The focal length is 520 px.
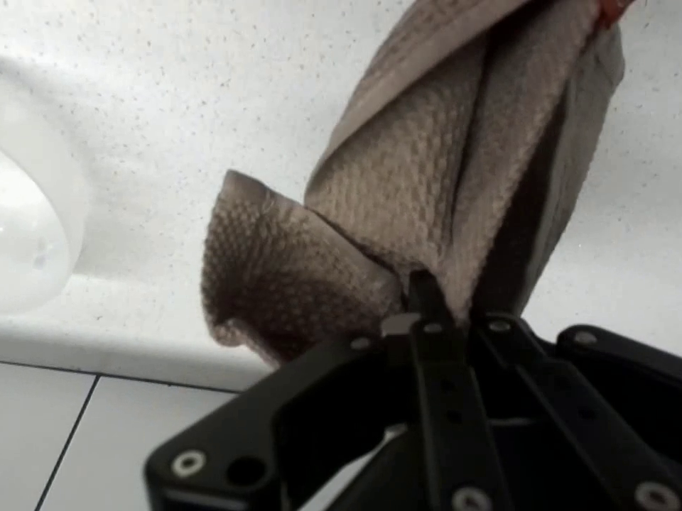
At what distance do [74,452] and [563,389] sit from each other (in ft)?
1.887

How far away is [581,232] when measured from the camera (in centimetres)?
42.2

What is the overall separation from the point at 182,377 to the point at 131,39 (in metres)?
0.395

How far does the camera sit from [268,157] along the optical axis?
1.287 ft

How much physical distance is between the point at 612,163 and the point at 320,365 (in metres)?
0.346

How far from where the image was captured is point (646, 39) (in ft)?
1.036

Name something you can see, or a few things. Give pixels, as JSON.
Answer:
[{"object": "bunched cloth", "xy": [403, 169]}]

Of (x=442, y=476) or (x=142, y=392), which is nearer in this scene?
(x=442, y=476)

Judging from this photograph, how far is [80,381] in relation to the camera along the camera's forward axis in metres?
0.598

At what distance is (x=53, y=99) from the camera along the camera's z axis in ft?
1.211

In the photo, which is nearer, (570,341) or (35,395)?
(570,341)

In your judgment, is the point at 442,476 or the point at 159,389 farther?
the point at 159,389

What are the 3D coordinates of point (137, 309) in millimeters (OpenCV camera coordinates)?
(-206, 55, 525)

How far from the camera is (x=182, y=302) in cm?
51.4

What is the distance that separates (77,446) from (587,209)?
0.543 metres

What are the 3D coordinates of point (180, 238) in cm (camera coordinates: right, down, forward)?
(-14.1, -1.5, 45.4)

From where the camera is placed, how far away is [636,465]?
2.99 inches

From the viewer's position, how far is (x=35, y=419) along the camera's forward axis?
559mm
